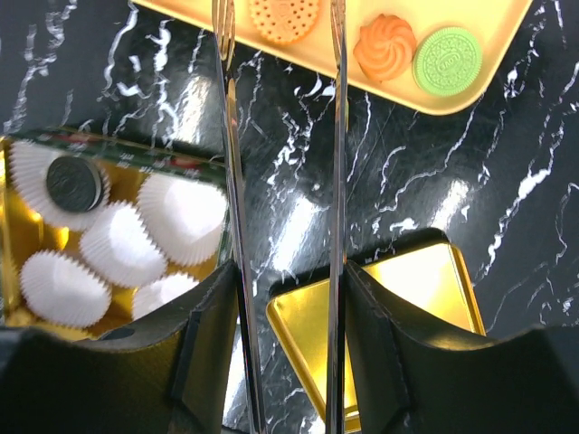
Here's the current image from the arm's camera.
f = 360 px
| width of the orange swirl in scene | 0.038 m. |
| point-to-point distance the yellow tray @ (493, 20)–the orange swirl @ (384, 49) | 0.077 m. |
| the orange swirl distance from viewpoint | 0.236 m. |
